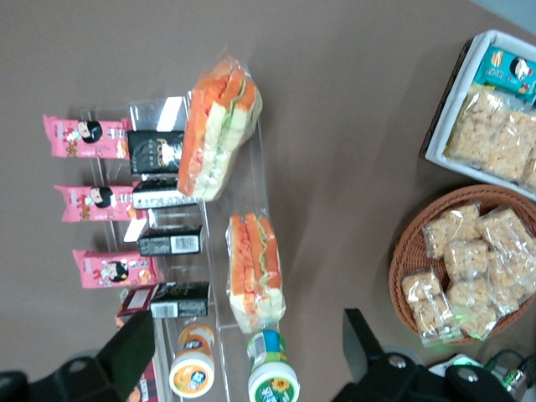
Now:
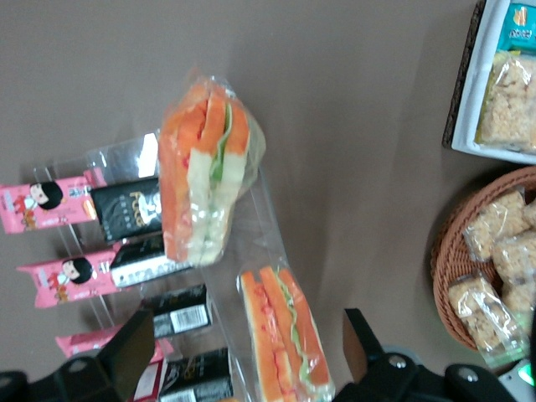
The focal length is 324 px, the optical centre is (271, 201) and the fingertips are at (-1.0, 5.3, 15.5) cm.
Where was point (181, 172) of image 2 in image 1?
[203, 118]
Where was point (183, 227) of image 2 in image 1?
[195, 163]
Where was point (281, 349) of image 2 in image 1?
[250, 266]
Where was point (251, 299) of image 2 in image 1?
[235, 232]
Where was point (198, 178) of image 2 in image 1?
[214, 125]
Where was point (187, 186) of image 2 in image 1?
[204, 130]
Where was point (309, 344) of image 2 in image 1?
[271, 265]
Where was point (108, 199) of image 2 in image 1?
[140, 140]
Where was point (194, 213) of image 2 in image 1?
[206, 152]
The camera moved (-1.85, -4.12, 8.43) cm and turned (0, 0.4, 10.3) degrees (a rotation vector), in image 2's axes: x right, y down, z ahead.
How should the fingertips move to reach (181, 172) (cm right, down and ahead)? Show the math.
In image 1: (203, 118)
Lens distortion: small
Corrected for the turn = (203, 118) rotated by (0, -0.4, -10.3) degrees = (187, 132)
Disparity in y = 132 - 172 = -40 px
Pixels from centre = 132 - 201 = -69 px
Depth = (focal length · move down - pixels from centre · move ahead) / disparity = (324 · (-4.12) - (-69) · 8.43) / (-40) = (-1334.88 - (-581.67)) / (-40) = -753.21 / (-40) = 18.8 cm
Right of the camera = (x - centre x) · depth / focal length = (181 - 271) · 18.8 / 324 = -5.2 cm
Down from the camera = (y - centre y) · depth / focal length = (172 - 201) · 18.8 / 324 = -1.7 cm
From the fingertips = (right, down, depth) - fingertips = (-5.2, -1.7, 18.8) - (-1.0, 5.3, 15.5) = (-4.2, -7.0, 3.3) cm
Between the fingers? no
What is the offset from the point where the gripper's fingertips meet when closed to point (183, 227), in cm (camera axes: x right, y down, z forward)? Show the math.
In image 1: (195, 163)
Lens distortion: small
Corrected for the turn = (195, 163) rotated by (0, -0.4, -10.3) degrees = (187, 177)
Disparity in y = 177 - 227 = -50 px
Pixels from centre = 177 - 201 = -24 px
Depth = (focal length · move down - pixels from centre · move ahead) / disparity = (324 · (-4.12) - (-24) · 8.43) / (-50) = (-1334.88 - (-202.32)) / (-50) = -1132.56 / (-50) = 22.7 cm
Right of the camera = (x - centre x) · depth / focal length = (183 - 271) · 22.7 / 324 = -6.2 cm
Down from the camera = (y - centre y) · depth / focal length = (227 - 201) · 22.7 / 324 = 1.8 cm
From the fingertips = (right, down, depth) - fingertips = (-6.2, 1.8, 22.7) - (-1.0, 5.3, 15.5) = (-5.2, -3.5, 7.2) cm
Between the fingers? no
